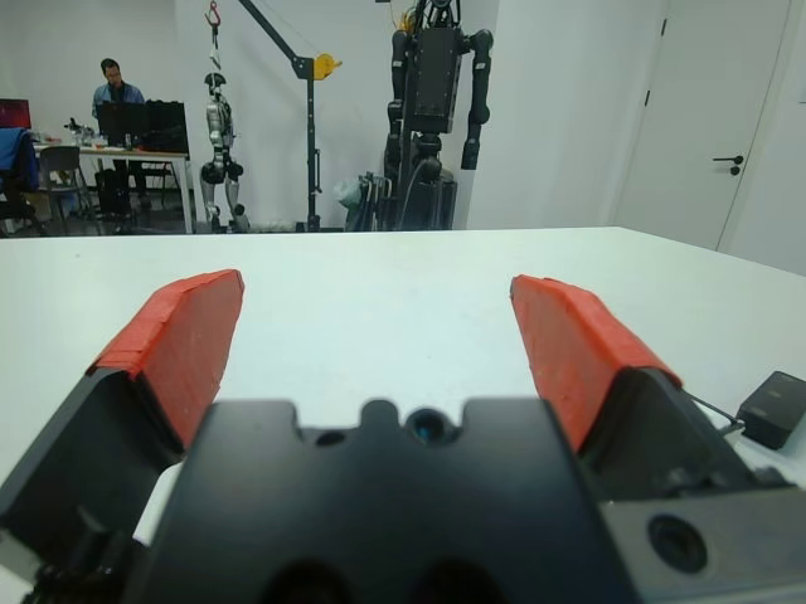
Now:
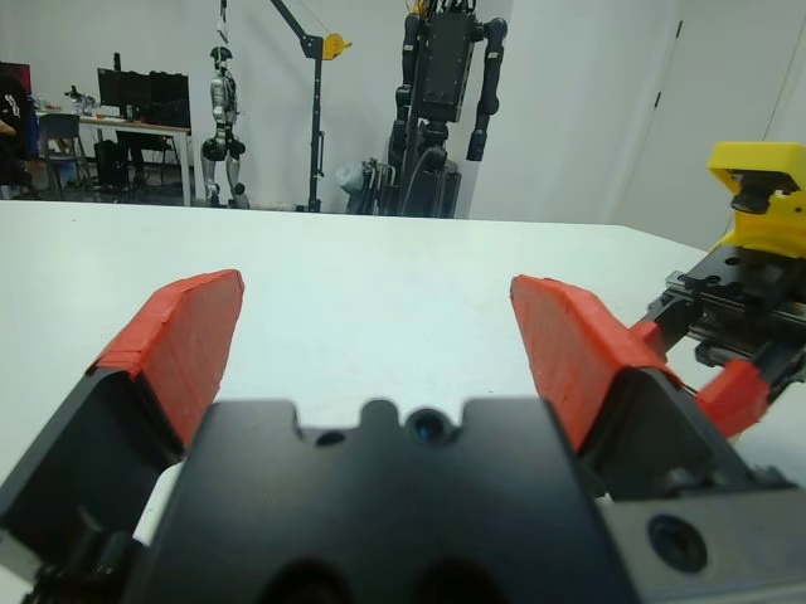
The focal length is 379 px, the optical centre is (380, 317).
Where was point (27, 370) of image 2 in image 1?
[35, 402]
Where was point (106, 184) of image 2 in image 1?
[108, 212]
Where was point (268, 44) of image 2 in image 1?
[261, 68]
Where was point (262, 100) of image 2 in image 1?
[257, 122]
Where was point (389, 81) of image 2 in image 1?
[380, 97]
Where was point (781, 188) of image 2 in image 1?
moved
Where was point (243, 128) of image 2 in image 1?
[240, 151]
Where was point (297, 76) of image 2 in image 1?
[291, 97]
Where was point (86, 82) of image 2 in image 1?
[84, 114]
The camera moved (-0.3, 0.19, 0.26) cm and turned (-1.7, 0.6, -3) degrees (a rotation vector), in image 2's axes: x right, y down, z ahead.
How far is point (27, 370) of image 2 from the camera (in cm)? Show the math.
In image 1: (35, 402)
Lens distortion: small
Corrected for the turn = (35, 402) rotated by (1.7, -0.6, 3) degrees = (26, 373)
Parallax in y = 373 - 370 = 3 px, too small to triangulate
Estimated depth ~ 21.1 cm
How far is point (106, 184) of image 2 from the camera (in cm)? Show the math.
In image 1: (108, 212)
Lens distortion: small
Corrected for the turn = (108, 212) rotated by (1.7, -0.6, 3) degrees = (106, 184)
Parallax in x = 106 - 106 = 0 px, too small to triangulate
Estimated depth ~ 319.8 cm
